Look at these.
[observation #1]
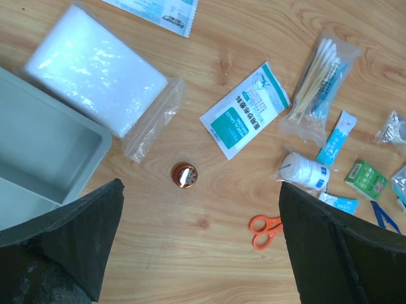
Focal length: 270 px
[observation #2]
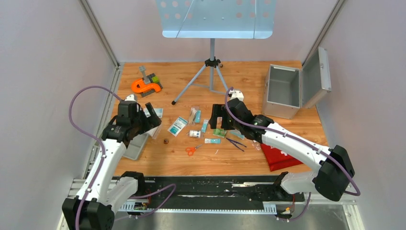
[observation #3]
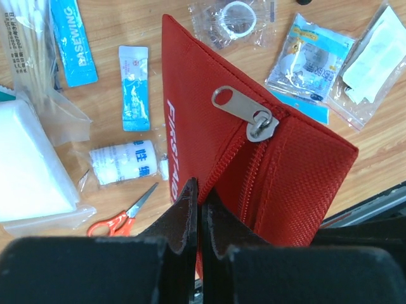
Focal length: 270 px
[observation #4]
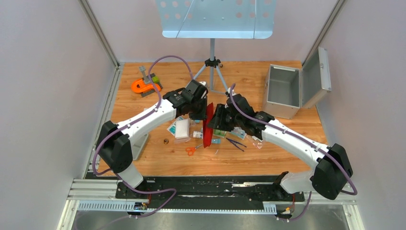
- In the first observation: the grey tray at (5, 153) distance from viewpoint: 22.8 cm.
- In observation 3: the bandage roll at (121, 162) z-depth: 23.7 cm.
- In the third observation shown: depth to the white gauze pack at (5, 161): 20.1 cm.
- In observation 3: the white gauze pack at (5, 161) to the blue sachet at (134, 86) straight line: 11.6 cm.
